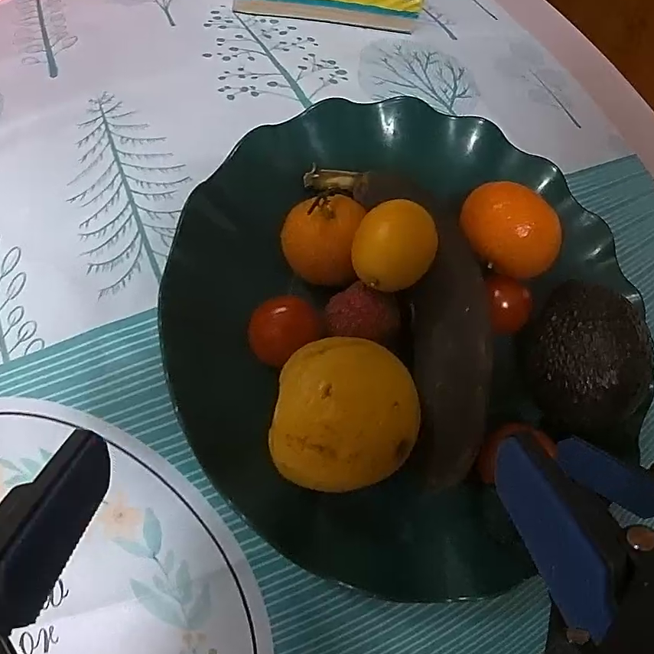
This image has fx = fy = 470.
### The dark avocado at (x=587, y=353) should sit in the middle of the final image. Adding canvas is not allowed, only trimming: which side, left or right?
Left

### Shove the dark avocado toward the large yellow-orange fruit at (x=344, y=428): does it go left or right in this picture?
Left

